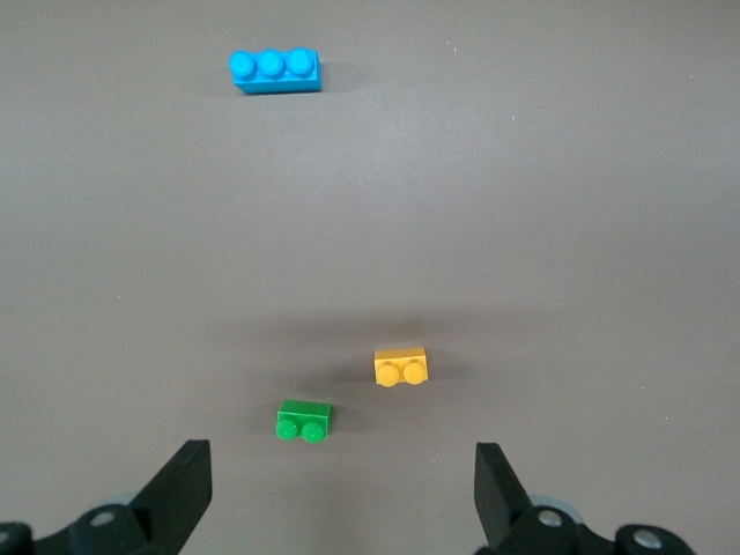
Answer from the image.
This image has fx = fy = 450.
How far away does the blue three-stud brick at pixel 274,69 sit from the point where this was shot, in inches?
Looks like 18.6 inches.
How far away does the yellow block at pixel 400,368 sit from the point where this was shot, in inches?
Looks like 21.2 inches.
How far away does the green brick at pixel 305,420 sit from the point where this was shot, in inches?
Looks like 20.9 inches.
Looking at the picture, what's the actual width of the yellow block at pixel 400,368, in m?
Around 0.040 metres across.
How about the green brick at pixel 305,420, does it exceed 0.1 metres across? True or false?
false
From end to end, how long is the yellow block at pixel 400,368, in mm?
About 62 millimetres, I think.
